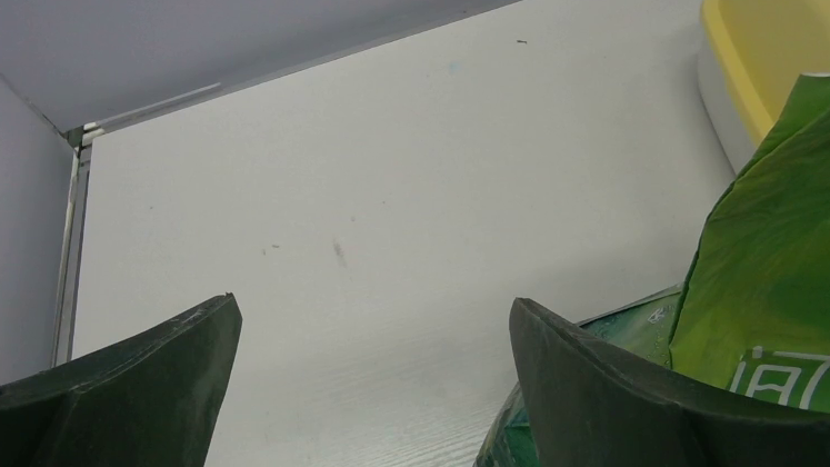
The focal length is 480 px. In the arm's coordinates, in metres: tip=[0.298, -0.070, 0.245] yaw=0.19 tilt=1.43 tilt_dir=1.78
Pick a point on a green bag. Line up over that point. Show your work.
Green bag: at (762, 343)
Going straight down, the gripper lands at: (441, 439)
Offset right in the picture: about 0.136 m
Offset up in the picture: about 0.000 m
Picture right, in the arm's axes = (cos(yaw), sin(yaw)) = (cos(0.19), sin(0.19)) = (0.982, 0.189)
Picture up, in the arm's axes = (-sin(yaw), cos(yaw)) = (-0.189, 0.982)
Move = offset right * picture right + offset up * picture up = 0.136 * (0.982, 0.189) + 0.000 * (-0.189, 0.982) = (0.134, 0.026) m
New position = tip + move = (0.298, -0.070) + (0.134, 0.026) = (0.432, -0.044) m
Distance to move = sqrt(0.134^2 + 0.026^2) = 0.136 m
Already lined up (within 0.02 m)? 0.136 >= 0.02, so no
